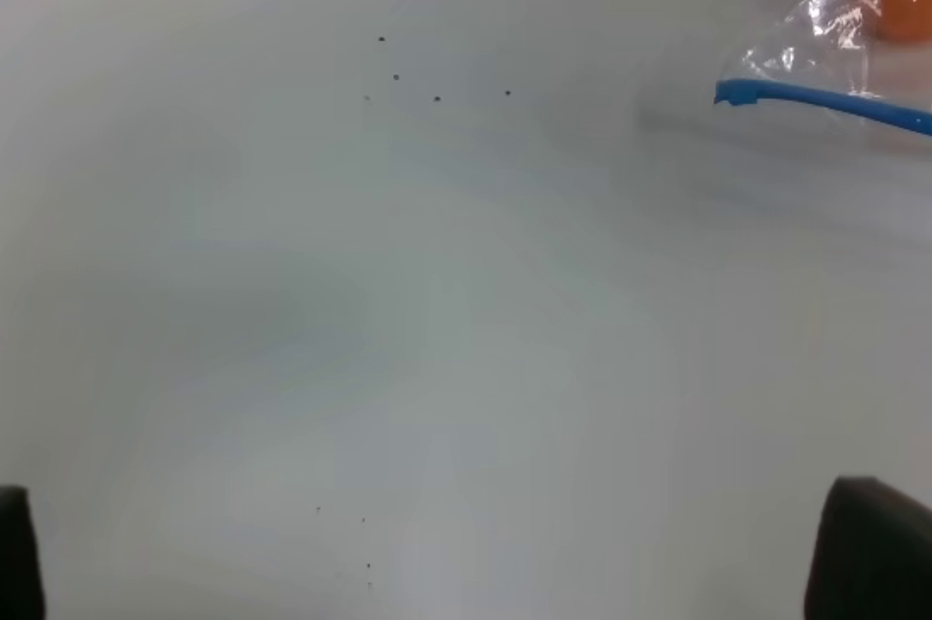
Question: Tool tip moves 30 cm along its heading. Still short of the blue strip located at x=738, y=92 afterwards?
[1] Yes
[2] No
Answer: 1

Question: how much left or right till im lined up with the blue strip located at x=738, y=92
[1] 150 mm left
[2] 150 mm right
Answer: 2

